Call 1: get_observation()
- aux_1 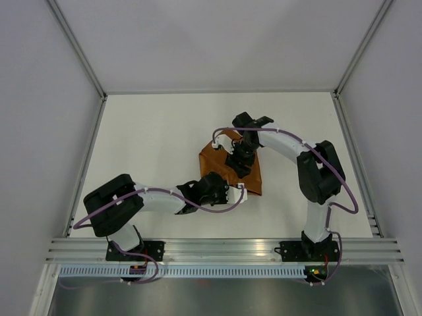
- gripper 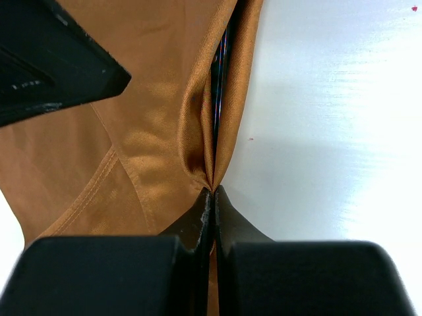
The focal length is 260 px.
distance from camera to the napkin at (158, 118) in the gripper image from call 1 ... 0.178 m
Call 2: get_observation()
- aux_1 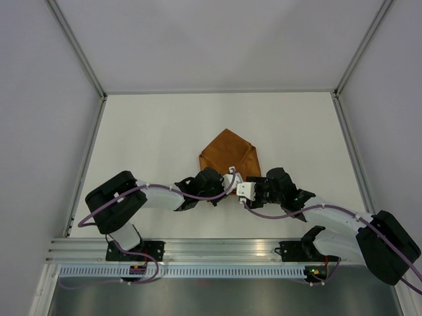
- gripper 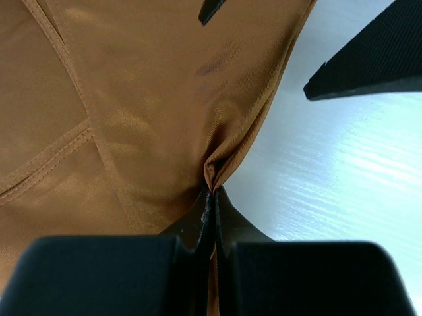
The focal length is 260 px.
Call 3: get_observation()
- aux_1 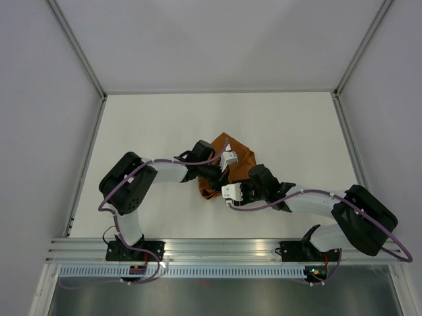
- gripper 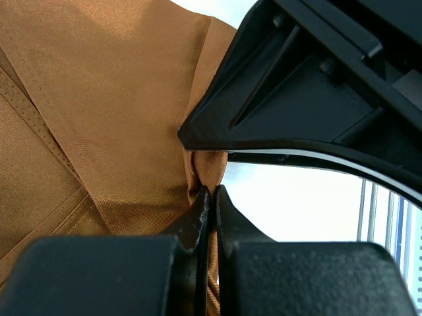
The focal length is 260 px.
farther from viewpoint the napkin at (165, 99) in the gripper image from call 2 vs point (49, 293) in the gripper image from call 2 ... the napkin at (165, 99) in the gripper image from call 2
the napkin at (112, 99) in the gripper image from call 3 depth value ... 0.150 m
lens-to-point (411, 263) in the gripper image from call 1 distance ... 0.124 m
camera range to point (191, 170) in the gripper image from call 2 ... 0.156 m
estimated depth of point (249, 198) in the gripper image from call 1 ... 0.156 m
